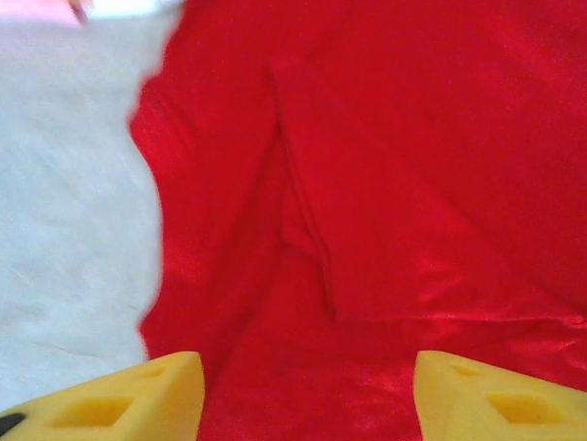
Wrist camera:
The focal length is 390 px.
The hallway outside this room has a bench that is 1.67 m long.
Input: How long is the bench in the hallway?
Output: 1.67 m
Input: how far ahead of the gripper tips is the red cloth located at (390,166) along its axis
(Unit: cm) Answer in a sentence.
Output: Looking down the gripper's axis, the fingertips are behind the red cloth located at (390,166) by 16.4 centimetres.
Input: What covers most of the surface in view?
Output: Most of the surface is covered by red cloth, with a whitish surface showing on the left.
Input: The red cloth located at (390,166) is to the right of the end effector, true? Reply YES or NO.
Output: YES.
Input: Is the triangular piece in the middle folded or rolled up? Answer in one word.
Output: Folded
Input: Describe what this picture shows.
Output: Two yellow gripper fingers are seen at the bottom of the view, with a triangular fold of red cloth lying on more red cloth and a whitish surface to the left.
